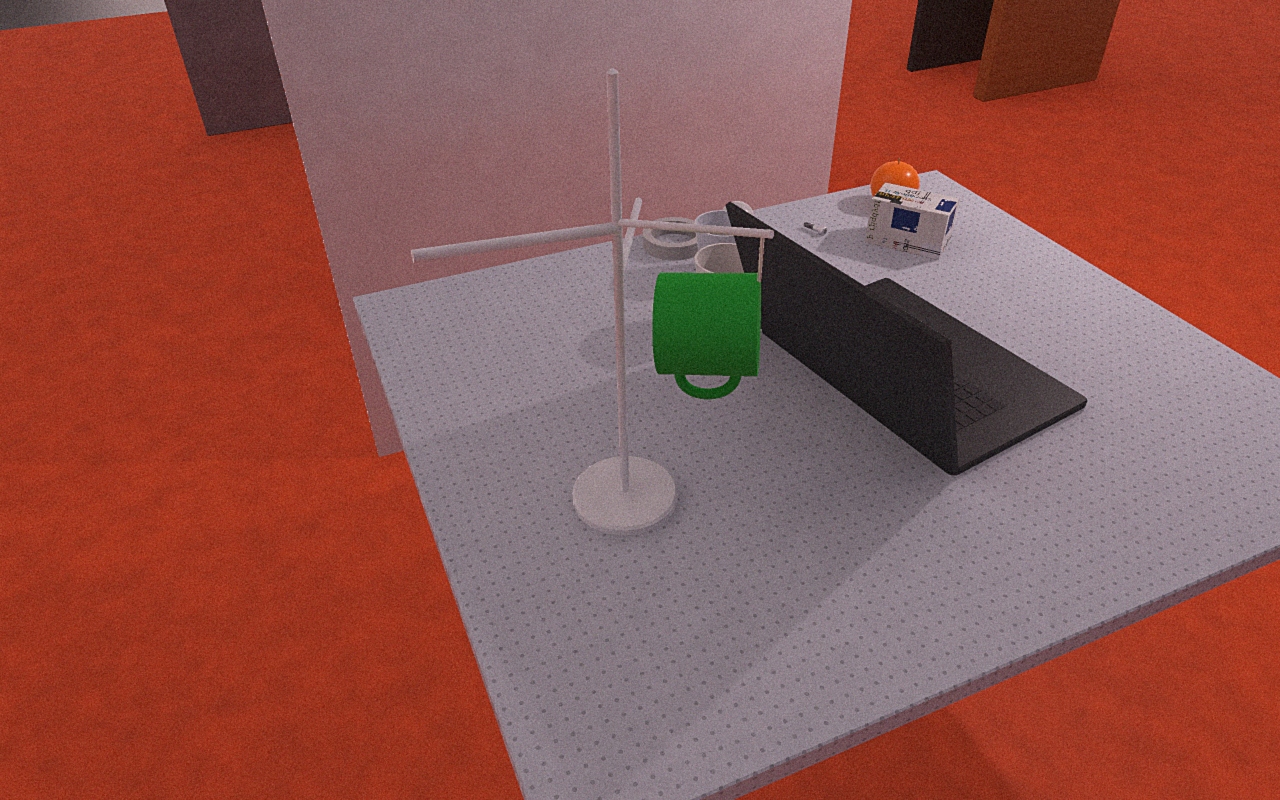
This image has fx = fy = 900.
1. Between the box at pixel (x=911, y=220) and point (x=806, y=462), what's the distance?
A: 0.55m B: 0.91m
A
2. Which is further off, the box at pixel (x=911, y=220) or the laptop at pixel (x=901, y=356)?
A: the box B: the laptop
A
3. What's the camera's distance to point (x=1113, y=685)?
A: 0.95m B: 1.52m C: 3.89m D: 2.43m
B
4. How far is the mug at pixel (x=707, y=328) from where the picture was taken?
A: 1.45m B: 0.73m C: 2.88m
B
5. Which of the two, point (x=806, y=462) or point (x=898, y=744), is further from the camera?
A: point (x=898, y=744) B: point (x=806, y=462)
A
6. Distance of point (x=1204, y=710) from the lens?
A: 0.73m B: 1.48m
B
